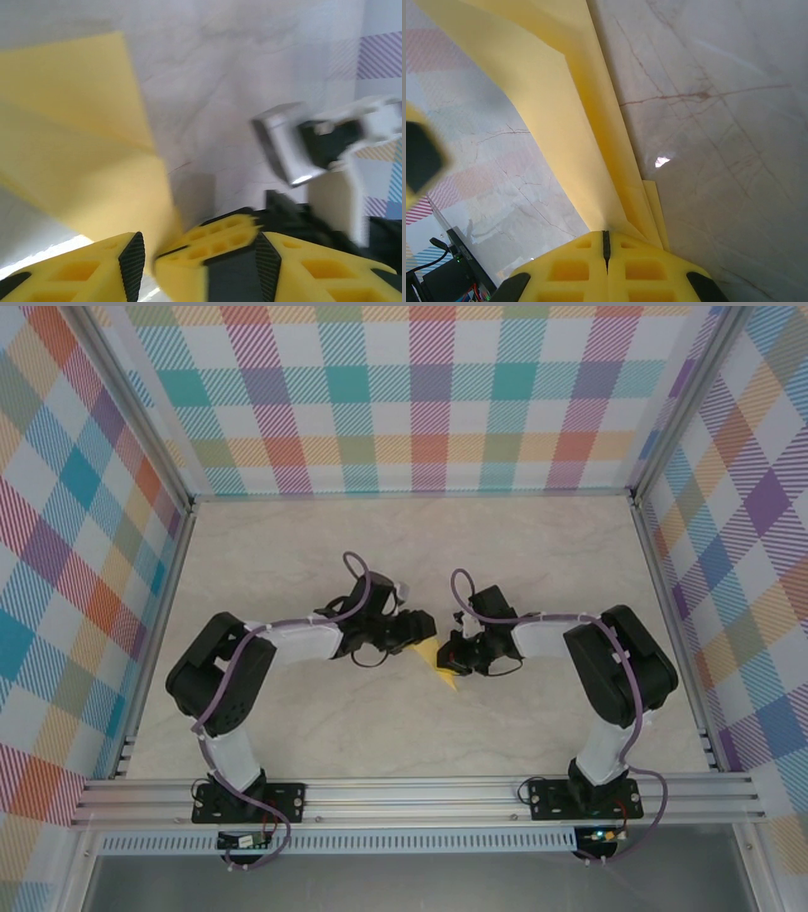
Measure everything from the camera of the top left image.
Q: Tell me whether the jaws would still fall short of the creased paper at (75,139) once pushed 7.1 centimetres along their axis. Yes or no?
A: no
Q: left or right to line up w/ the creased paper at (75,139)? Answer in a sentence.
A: Compared with the jaws, the creased paper at (75,139) is off to the left.
